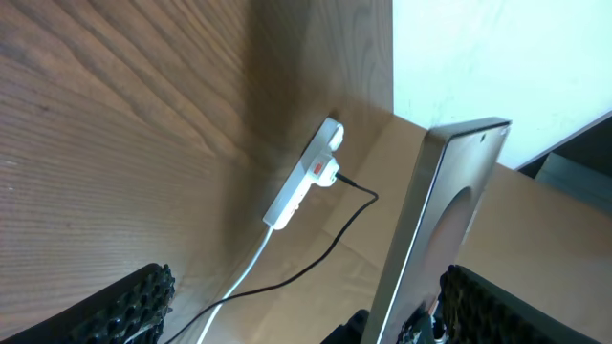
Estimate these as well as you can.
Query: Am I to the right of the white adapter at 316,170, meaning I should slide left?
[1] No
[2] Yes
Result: 1
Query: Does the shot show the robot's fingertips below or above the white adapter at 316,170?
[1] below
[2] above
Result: 1
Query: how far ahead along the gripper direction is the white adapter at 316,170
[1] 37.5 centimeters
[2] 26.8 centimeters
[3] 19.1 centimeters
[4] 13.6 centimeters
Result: 1
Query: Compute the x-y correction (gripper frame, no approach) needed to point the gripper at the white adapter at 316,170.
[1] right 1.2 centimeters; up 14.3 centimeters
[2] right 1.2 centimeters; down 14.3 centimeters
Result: 2
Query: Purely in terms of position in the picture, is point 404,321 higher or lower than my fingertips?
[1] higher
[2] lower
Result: 2
